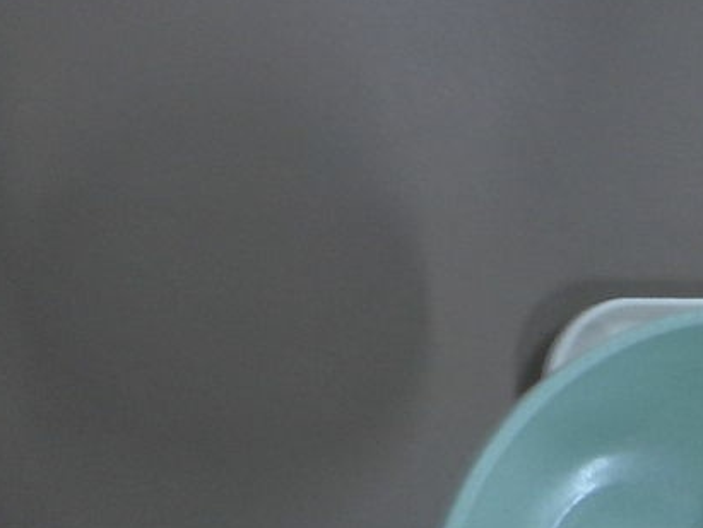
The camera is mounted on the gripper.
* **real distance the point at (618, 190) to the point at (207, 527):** 0.198 m
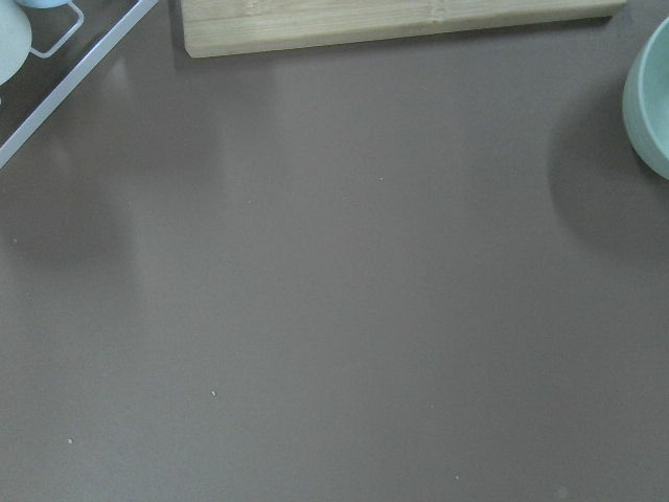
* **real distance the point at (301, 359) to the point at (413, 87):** 0.221 m
